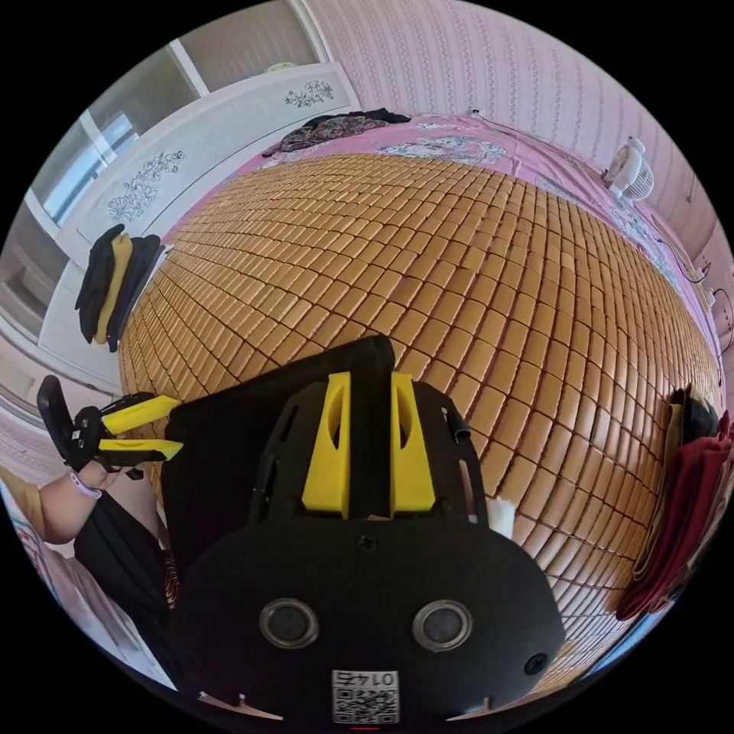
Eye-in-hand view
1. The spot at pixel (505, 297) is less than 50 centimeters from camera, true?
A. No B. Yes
B
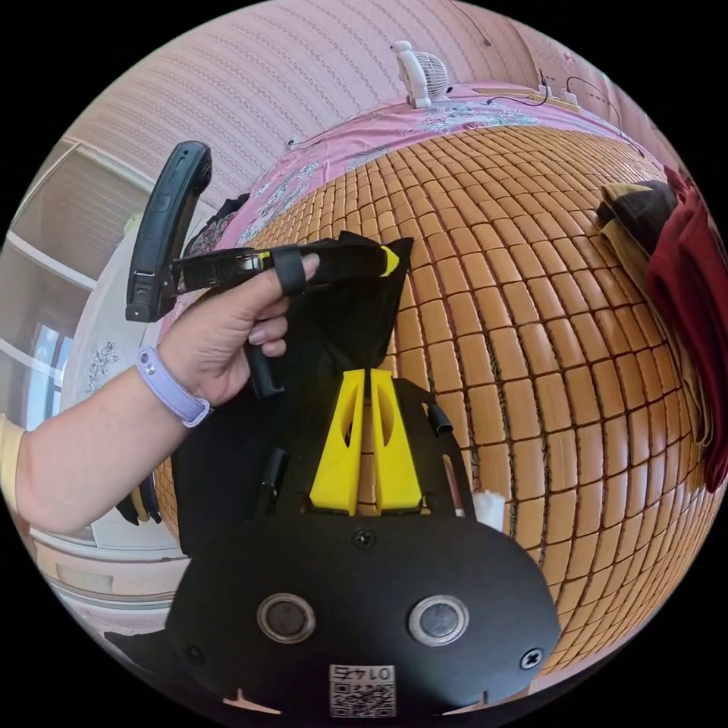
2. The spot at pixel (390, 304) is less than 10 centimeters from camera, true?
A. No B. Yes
A
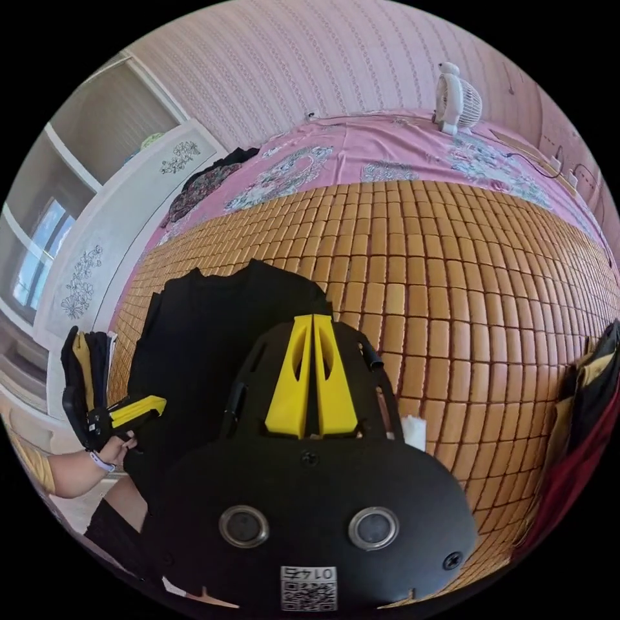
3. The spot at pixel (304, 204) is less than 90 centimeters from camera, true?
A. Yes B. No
A
